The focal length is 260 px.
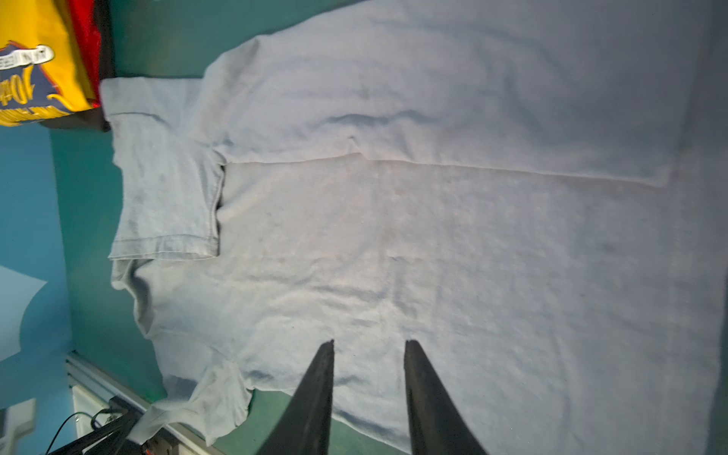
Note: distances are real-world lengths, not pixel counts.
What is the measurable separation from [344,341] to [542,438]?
0.170m

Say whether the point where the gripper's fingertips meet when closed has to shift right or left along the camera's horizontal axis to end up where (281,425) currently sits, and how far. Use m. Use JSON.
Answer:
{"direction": "left", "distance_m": 0.019}

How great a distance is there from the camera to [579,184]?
0.545 ft

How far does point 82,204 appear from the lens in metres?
0.465

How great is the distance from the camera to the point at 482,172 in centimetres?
18.9

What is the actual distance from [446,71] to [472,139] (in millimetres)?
52

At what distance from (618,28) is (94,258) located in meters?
0.741

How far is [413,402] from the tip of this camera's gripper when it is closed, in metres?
0.022

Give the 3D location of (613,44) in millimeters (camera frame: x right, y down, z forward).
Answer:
(150, -95, 153)

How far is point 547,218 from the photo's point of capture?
175 millimetres

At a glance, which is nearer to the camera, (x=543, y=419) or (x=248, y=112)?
(x=543, y=419)

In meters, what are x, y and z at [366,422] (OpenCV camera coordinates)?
(0.001, 0.193, 0.253)

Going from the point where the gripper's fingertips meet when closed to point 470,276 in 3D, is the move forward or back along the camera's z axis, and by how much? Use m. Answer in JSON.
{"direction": "forward", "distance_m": 0.105}

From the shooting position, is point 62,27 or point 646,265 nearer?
point 646,265

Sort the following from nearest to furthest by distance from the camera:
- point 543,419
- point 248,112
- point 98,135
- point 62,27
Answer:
point 543,419 → point 248,112 → point 62,27 → point 98,135

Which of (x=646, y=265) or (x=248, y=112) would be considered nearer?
(x=646, y=265)

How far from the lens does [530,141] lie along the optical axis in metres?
0.175

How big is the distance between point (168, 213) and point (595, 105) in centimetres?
44.7

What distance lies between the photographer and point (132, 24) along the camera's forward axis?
35.2 centimetres

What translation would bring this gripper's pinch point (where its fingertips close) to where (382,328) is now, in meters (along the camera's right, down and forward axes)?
(0.018, 0.048, 0.141)

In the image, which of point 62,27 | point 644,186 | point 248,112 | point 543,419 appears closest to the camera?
point 644,186

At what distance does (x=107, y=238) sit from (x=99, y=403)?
33.3cm

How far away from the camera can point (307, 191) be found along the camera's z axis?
25.3 cm

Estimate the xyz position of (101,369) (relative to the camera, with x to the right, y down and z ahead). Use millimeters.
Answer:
(-522, 289, 505)

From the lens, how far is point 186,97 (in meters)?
0.312

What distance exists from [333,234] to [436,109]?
0.444 ft

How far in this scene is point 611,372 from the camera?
16.9 cm
